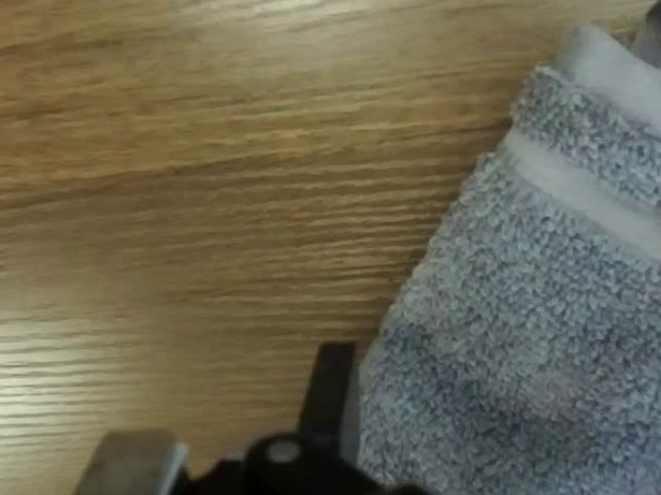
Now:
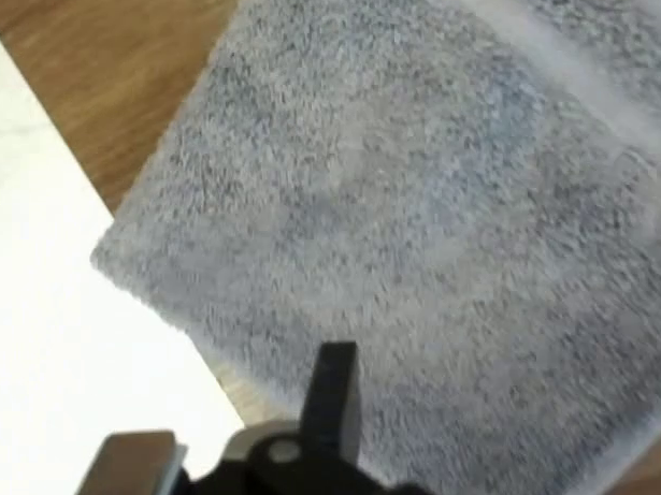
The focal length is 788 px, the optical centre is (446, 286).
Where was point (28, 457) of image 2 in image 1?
out of view
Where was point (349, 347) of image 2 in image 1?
on the gripper
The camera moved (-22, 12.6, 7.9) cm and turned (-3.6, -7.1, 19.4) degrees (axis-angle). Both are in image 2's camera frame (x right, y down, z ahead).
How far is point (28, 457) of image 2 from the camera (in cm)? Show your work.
Same point in image 1: out of view, so can't triangulate
Estimated depth ≈ 133.8 cm
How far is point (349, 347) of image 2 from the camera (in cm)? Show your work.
Same point in image 1: it moves with the camera, so can't triangulate
Estimated depth ≈ 15.0 cm
